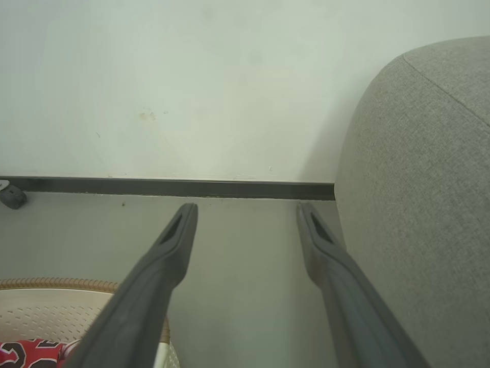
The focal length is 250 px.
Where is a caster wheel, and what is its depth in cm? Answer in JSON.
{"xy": [11, 197], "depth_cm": 59.0}
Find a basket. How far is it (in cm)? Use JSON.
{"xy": [31, 307], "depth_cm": 31.3}
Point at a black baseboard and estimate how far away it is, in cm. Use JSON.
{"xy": [174, 188], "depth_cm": 58.5}
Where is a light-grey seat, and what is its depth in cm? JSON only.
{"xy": [466, 179], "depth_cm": 14.6}
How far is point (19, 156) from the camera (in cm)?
58.1
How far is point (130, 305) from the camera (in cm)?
6.7
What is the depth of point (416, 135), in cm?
19.9
